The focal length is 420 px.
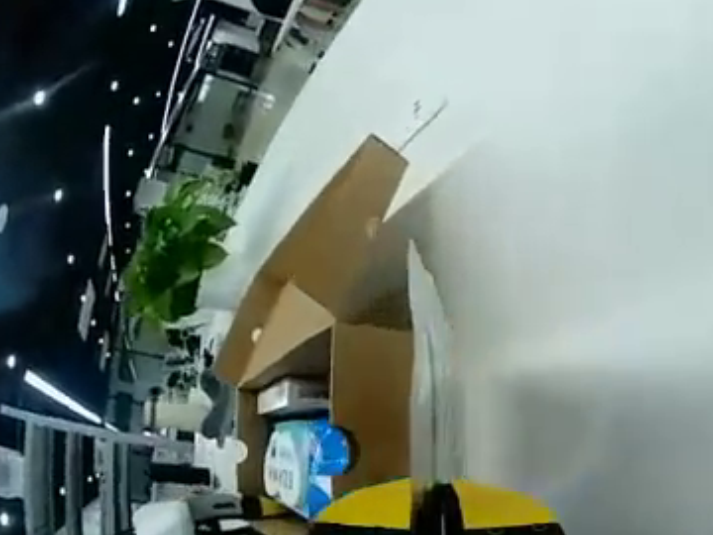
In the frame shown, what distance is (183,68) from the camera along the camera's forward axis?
17.200 feet

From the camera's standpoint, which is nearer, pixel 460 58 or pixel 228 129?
pixel 460 58

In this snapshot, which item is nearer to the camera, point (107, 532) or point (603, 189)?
point (603, 189)

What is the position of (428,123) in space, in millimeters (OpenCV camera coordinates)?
(74, -156, 428)

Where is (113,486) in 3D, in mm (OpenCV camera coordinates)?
(-1802, 1479, 2304)

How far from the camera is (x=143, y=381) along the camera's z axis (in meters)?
5.11

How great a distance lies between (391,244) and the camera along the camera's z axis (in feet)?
1.44

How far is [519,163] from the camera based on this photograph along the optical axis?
290 mm

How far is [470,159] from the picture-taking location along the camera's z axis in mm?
347

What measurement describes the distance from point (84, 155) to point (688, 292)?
5472 millimetres

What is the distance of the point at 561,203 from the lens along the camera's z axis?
246mm

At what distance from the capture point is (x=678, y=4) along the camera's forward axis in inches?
6.84

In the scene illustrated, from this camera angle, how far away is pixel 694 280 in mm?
154

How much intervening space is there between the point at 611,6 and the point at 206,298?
0.88 m

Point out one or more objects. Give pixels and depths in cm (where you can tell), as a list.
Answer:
- potted plant [173,256]: 81.4 cm
- lid [432,375]

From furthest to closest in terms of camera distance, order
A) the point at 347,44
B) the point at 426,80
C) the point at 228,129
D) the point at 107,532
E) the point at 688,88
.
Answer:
the point at 228,129
the point at 107,532
the point at 347,44
the point at 426,80
the point at 688,88

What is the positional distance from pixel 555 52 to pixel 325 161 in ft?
1.61

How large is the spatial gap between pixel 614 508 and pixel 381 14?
0.83m
